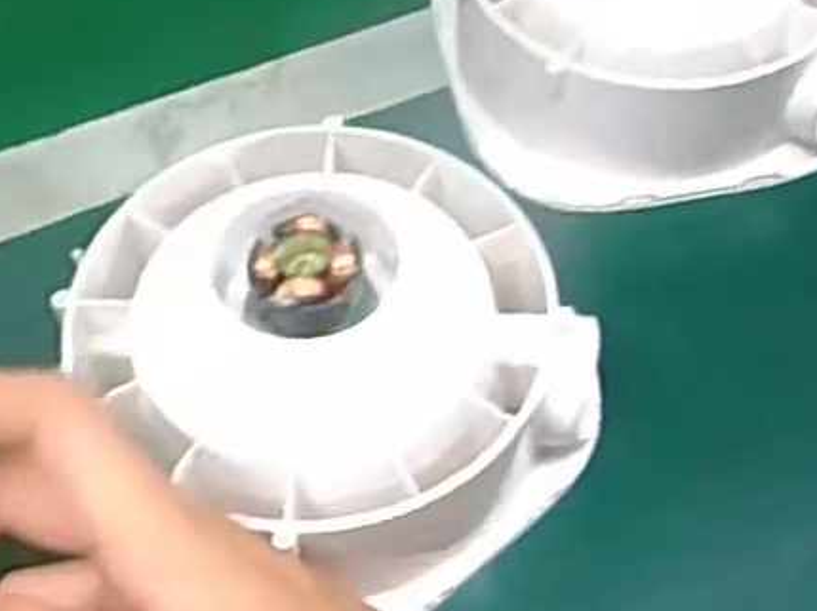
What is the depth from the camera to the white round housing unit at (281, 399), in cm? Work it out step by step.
Edge pixels: (161, 171), (523, 533)
Physical span across the line of sight ~ 13.9 cm
Span in the image = sqrt((523 - 161)**2 + (533 - 171)**2) = 512 px
Focal length ~ 1260 px
Depth = focal length * physical span / span in the image = 1260 * 13.9 / 512 = 34.2 cm
